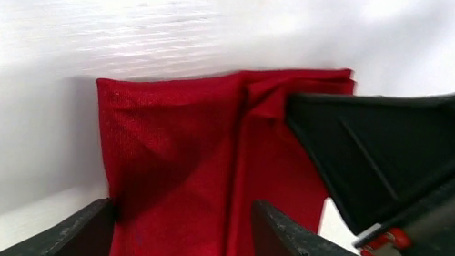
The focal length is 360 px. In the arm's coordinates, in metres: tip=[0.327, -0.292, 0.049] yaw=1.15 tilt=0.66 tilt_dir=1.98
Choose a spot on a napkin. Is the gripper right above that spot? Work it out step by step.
Napkin: pixel (175, 127)
Going straight down, the gripper lands at: (153, 177)
Error right in the image ≈ 0.012 m
Error up in the image ≈ 0.024 m
Image right, in the arm's axes = (cos(yaw), sin(yaw)) = (cos(1.15), sin(1.15)) = (0.408, 0.913)
Image up, in the arm's axes = (-sin(yaw), cos(yaw)) = (-0.913, 0.408)
Move = error right · image right + error up · image up = 0.012 · (0.408, 0.913) + 0.024 · (-0.913, 0.408) = (-0.017, 0.021) m
Goal = tip + move = (0.327, -0.292) + (-0.017, 0.021) = (0.310, -0.271) m
Distance to move = √((-0.017)² + 0.021²) = 0.027 m
Lined up (within 0.02 m)? 0.027 ≥ 0.02, so no
